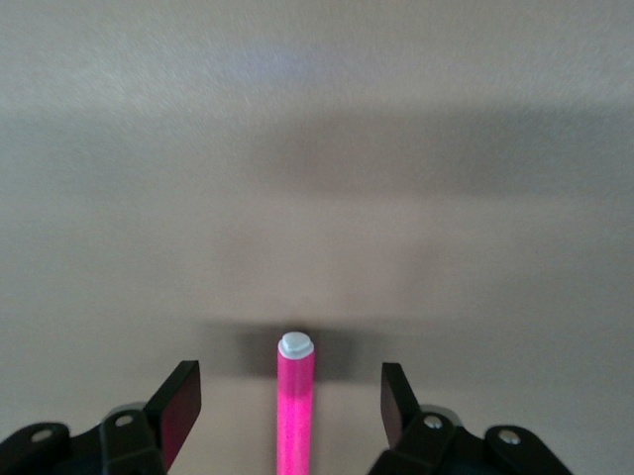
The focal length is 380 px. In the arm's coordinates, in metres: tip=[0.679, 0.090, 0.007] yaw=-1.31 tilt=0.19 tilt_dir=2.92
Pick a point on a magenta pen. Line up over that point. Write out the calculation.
Magenta pen: at (295, 348)
Going straight down, the gripper lands at: (294, 378)
Offset right in the image ≈ 0.001 m
Offset up in the image ≈ 0.014 m
Image right, in the arm's axes = (cos(yaw), sin(yaw)) = (cos(-1.31), sin(-1.31)) = (0.258, -0.966)
Image up, in the arm's axes = (-sin(yaw), cos(yaw)) = (0.966, 0.258)
Move = offset right × image right + offset up × image up = 0.001 × (0.258, -0.966) + 0.014 × (0.966, 0.258) = (0.014, 0.003) m
Goal = tip + move = (0.679, 0.090) + (0.014, 0.003) = (0.693, 0.093) m
Distance to move = √(0.014² + 0.003²) = 0.014 m
Already lined up (within 0.02 m)? 0.014 < 0.02, so yes
